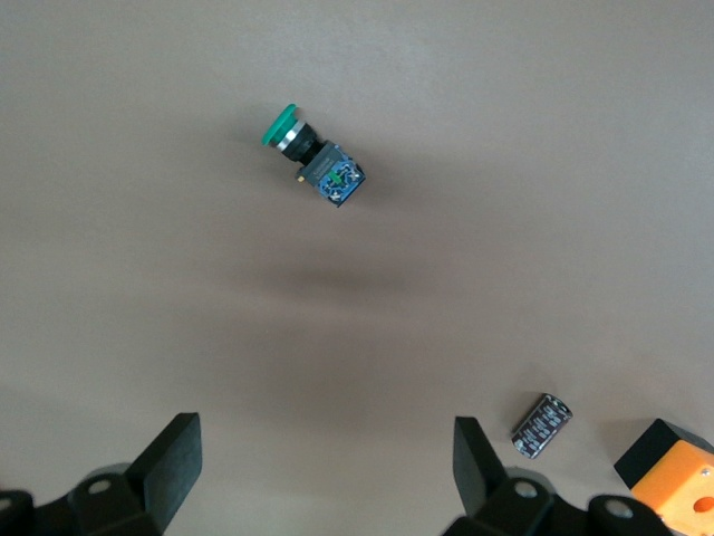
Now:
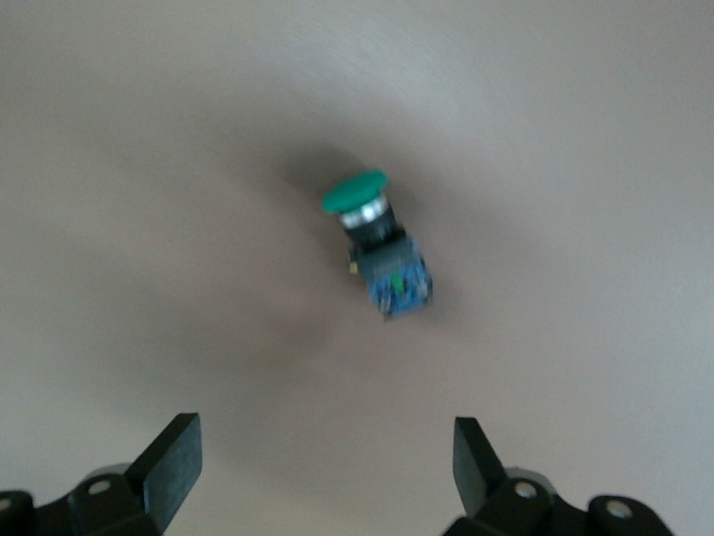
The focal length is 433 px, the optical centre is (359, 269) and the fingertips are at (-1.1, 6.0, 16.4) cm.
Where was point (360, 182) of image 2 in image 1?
[281, 116]
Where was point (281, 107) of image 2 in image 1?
[210, 90]
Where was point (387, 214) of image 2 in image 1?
[306, 130]
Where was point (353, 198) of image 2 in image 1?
[277, 128]
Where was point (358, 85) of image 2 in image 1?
[255, 52]
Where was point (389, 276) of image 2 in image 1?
[327, 175]
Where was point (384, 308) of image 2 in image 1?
[334, 198]
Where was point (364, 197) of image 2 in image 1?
[283, 124]
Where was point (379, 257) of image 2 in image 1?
[315, 164]
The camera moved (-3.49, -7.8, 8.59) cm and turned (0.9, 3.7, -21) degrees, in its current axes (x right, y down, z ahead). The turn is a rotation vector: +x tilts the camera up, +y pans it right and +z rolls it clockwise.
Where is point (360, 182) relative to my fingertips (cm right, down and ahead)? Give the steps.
In image 1: (281, 116)
Lens distortion: small
Corrected for the turn = (281, 116) rotated by (-0.9, -3.7, 21) degrees = (312, 99)
Parallax in y = 99 − 182 = -83 px
Pixels from centre = 99 − 269 = -170 px
Depth = (focal length × move down − pixels from centre × move ahead) ÷ parallax = (433 × (-7.8) − (-170) × 8.59) ÷ (-83) = (-3377.4 − (-1460.3)) ÷ (-83) = -1917.1 ÷ (-83) = 23.1 cm
Right of the camera = (x − centre x) × depth ÷ focal length = (360 − 359) × 23.1 ÷ 433 = 0.1 cm
Down from the camera = (y − centre y) × depth ÷ focal length = (182 − 269) × 23.1 ÷ 433 = -4.6 cm
From the fingertips = (right, down, depth) − fingertips = (0.1, -4.6, 23.1) − (-1.1, 6.0, 16.4) = (1.2, -10.6, 6.7) cm
Would the fingertips close on that exact spot? no
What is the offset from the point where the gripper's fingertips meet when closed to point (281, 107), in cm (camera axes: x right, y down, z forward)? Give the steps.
In image 1: (210, 90)
Lens distortion: small
Corrected for the turn = (210, 90) rotated by (-0.9, -3.7, 21) degrees = (254, 47)
Parallax in y = 47 − 107 = -60 px
Pixels from centre = 47 − 269 = -222 px
Depth = (focal length × move down − pixels from centre × move ahead) ÷ parallax = (433 × (-7.8) − (-222) × 8.59) ÷ (-60) = (-3377.4 − (-1906.98)) ÷ (-60) = -1470.42 ÷ (-60) = 24.5 cm
Right of the camera = (x − centre x) × depth ÷ focal length = (281 − 359) × 24.5 ÷ 433 = -4.4 cm
Down from the camera = (y − centre y) × depth ÷ focal length = (107 − 269) × 24.5 ÷ 433 = -9.2 cm
From the fingertips = (right, down, depth) − fingertips = (-4.4, -9.2, 24.5) − (-1.1, 6.0, 16.4) = (-3.3, -15.2, 8.1) cm
Would the fingertips close on that exact spot? no
